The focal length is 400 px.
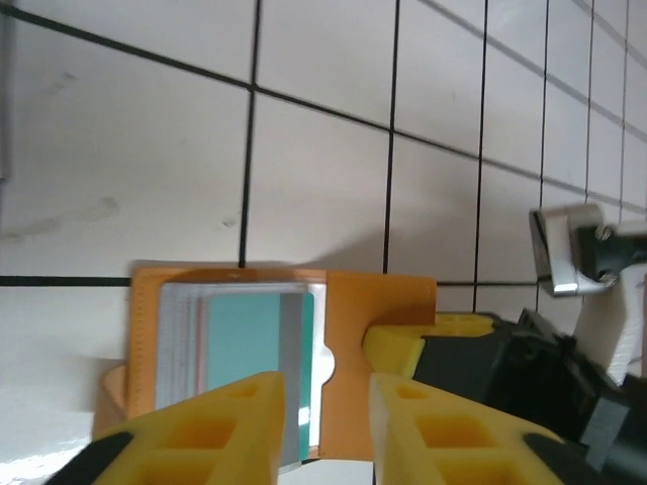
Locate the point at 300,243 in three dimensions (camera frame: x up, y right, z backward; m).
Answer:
(0.001, -0.011, -0.221)

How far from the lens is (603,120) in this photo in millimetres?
457

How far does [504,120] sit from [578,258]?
0.684 ft

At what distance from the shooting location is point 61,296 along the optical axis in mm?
156

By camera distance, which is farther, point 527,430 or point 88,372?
point 88,372

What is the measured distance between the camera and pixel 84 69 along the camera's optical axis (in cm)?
16.0

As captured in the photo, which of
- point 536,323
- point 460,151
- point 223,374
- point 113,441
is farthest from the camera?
point 460,151

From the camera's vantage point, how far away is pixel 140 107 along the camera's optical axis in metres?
0.17

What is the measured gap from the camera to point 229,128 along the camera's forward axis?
7.73 inches

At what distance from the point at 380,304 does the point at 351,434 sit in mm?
74

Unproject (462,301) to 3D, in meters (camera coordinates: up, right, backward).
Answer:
(-0.043, 0.108, -0.306)

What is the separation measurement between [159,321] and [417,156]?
0.19m

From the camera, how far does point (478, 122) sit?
12.43 inches

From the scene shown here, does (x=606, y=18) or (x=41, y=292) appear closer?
(x=41, y=292)

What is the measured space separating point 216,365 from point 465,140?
24.3 centimetres

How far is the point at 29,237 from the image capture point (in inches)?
5.92

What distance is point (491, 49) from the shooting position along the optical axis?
1.070 ft

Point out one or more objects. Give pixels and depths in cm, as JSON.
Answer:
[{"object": "teal card", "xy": [243, 338], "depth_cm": 18.7}]
